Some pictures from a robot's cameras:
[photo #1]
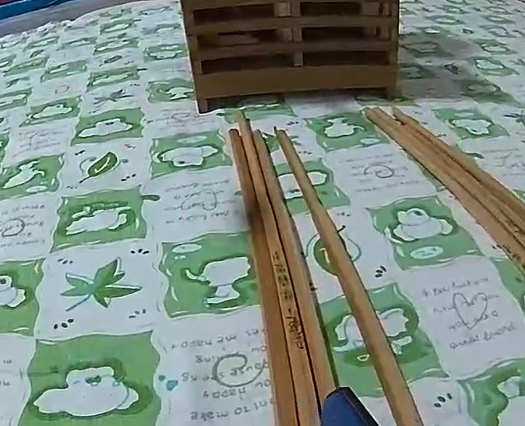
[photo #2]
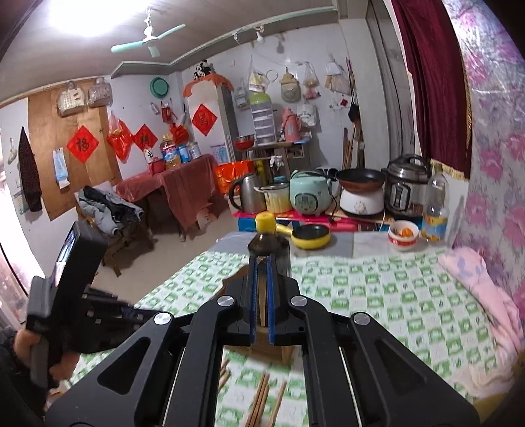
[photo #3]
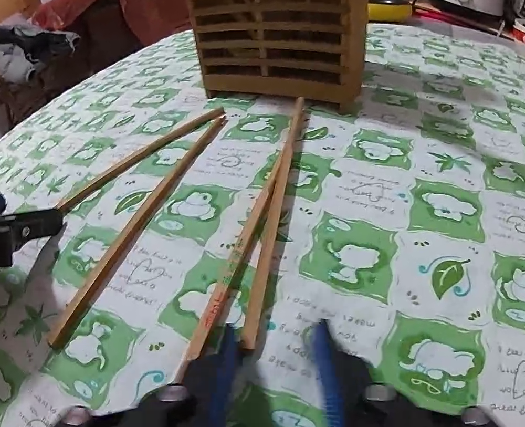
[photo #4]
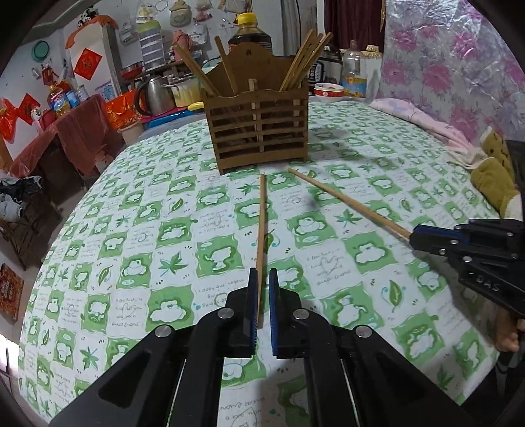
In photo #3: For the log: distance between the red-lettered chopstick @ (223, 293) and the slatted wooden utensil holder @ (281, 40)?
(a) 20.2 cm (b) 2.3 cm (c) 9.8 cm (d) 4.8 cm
a

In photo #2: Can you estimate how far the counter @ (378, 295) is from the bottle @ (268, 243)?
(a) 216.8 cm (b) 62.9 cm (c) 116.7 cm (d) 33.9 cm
d

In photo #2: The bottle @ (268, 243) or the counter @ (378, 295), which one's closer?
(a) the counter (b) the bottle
b

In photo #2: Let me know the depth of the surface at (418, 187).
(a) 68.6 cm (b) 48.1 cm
a

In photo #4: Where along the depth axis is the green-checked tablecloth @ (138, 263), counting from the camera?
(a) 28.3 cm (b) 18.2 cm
b

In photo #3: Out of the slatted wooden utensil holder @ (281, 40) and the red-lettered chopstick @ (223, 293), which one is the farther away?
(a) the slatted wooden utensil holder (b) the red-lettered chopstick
a

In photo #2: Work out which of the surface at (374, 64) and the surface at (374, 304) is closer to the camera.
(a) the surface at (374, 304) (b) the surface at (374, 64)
a

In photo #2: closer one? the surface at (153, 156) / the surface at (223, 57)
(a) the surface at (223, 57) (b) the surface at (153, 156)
b

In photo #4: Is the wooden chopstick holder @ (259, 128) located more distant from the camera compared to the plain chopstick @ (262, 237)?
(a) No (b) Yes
b

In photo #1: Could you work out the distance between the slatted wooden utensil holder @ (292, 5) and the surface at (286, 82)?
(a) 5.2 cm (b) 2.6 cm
a

